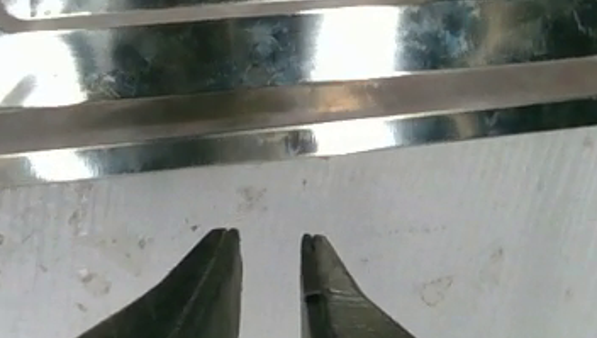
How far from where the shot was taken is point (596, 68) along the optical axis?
230mm

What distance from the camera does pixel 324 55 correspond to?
21.7cm

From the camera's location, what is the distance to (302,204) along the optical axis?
0.767ft

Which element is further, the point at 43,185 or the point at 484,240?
the point at 484,240

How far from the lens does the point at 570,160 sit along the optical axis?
0.245 metres

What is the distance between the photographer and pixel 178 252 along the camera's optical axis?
232mm

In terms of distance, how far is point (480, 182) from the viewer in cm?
24.2

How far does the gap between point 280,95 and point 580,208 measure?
0.113 m

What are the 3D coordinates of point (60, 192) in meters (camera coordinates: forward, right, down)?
(0.218, -0.071, 0.007)

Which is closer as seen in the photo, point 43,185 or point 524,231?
point 43,185

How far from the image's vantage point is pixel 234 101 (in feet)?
0.709

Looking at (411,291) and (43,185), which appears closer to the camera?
(43,185)

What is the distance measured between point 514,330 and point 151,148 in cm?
14.7

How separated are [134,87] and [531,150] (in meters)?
0.128

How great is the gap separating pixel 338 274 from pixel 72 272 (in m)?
0.142

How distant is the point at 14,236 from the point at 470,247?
0.147 meters

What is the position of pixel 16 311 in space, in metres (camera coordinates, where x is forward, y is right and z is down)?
(0.230, -0.088, 0.044)

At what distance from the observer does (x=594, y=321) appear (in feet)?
0.892

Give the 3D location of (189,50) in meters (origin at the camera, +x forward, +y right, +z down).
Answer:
(0.209, -0.031, -0.034)

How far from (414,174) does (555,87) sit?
0.168 feet

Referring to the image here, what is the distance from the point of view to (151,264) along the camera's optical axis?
0.233 metres
